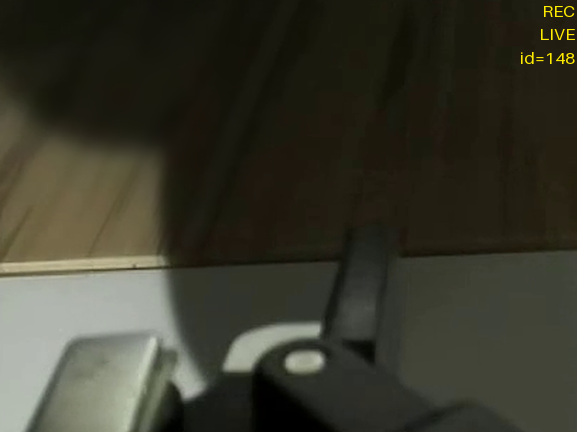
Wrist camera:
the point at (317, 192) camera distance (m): 0.50
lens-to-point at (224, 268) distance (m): 0.46
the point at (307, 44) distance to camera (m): 0.63
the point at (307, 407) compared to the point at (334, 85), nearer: point at (307, 407)
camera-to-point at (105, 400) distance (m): 0.11
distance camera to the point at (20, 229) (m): 0.52
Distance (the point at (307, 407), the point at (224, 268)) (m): 0.35
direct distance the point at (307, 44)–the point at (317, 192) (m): 0.16
